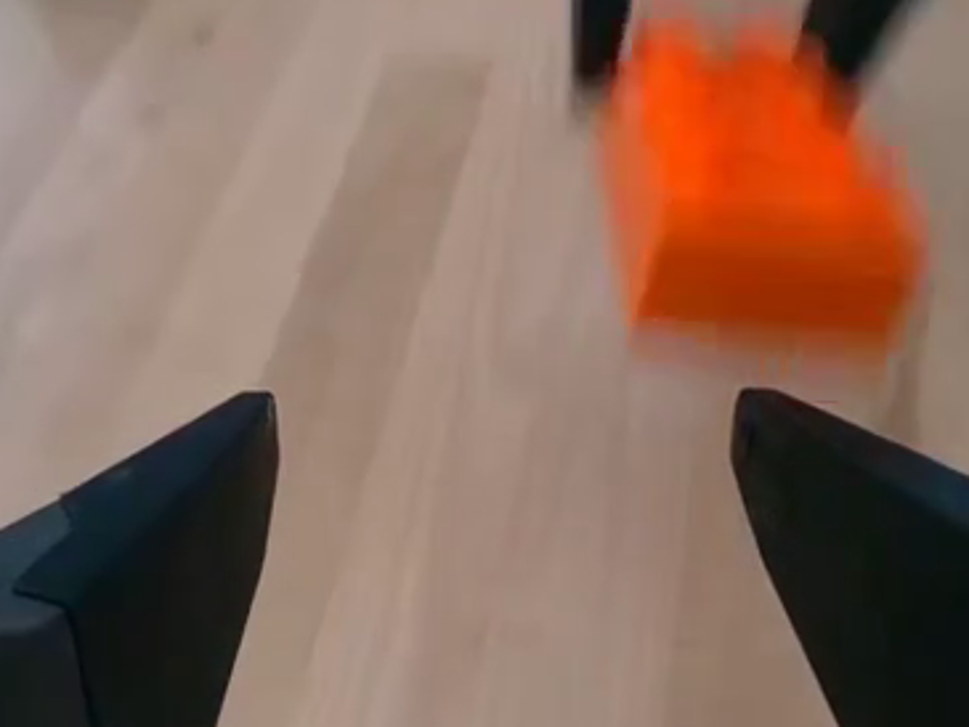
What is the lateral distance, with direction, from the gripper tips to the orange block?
Roughly 2.8 cm right for the orange block.
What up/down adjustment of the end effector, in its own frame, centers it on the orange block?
Just 3.1 cm up.
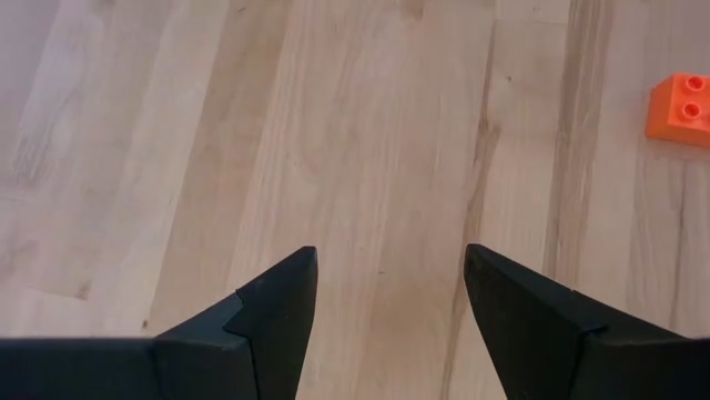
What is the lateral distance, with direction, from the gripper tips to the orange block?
Roughly 16.3 cm right for the orange block.
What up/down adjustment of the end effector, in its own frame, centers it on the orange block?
Just 3.8 cm up.
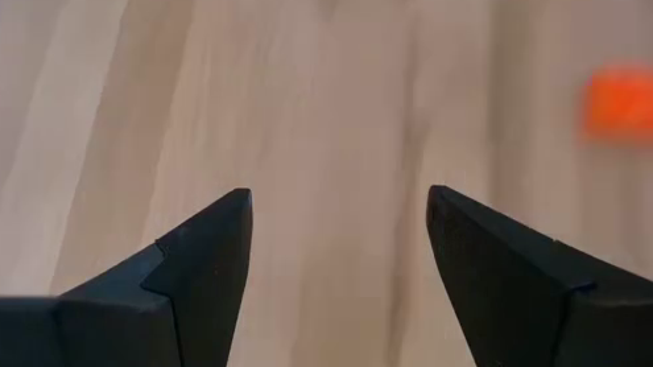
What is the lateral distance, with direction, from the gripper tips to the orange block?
Roughly 16.4 cm right for the orange block.
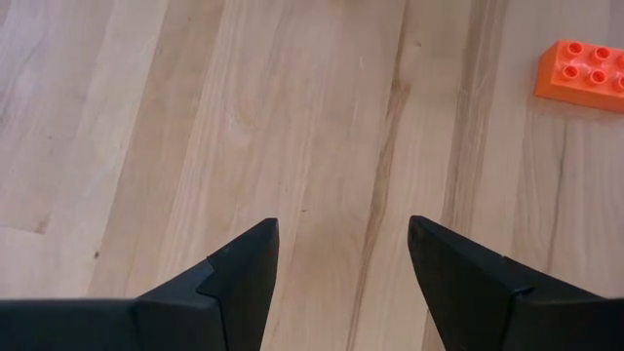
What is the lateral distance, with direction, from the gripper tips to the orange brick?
Roughly 15.8 cm right for the orange brick.
